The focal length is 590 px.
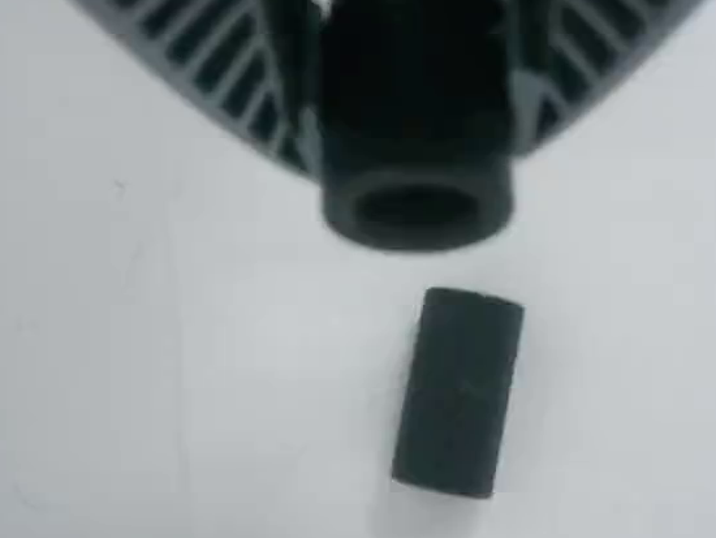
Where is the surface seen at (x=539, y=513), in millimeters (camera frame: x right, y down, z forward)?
(69, 93, 229)

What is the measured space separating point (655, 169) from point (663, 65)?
0.117 ft

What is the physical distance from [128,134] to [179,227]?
0.04 m

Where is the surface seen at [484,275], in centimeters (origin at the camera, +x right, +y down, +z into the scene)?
(4.7, 0.2, 22.1)

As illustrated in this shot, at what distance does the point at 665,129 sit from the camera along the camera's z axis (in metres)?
0.21

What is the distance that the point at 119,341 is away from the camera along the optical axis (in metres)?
0.25

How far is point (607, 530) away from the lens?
0.741ft

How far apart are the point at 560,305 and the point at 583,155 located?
0.180 ft

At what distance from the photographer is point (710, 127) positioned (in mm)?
205

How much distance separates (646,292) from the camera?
8.42 inches

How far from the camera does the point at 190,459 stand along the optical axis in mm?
249

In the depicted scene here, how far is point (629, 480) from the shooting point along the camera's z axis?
22.2cm

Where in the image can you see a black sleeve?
(415, 108)

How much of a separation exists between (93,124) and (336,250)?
11.2 cm

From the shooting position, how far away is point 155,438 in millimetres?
250
